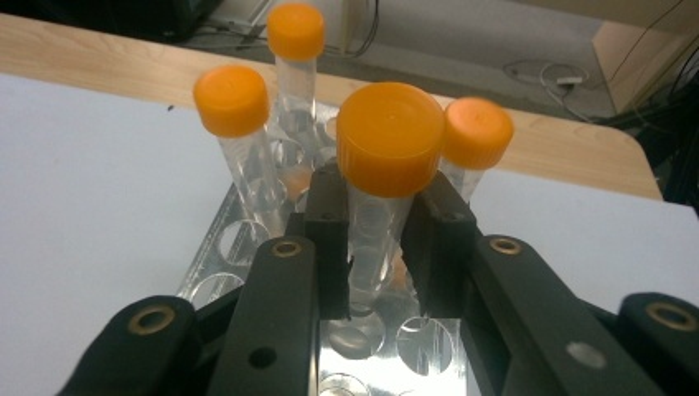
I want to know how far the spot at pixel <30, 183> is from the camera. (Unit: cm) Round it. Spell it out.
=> Twenty-three centimetres
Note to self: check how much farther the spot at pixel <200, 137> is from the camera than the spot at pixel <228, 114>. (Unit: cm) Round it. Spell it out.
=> Sixteen centimetres
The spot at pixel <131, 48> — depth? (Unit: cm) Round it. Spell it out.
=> Thirty-five centimetres
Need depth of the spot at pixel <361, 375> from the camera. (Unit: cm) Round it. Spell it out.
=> Eleven centimetres
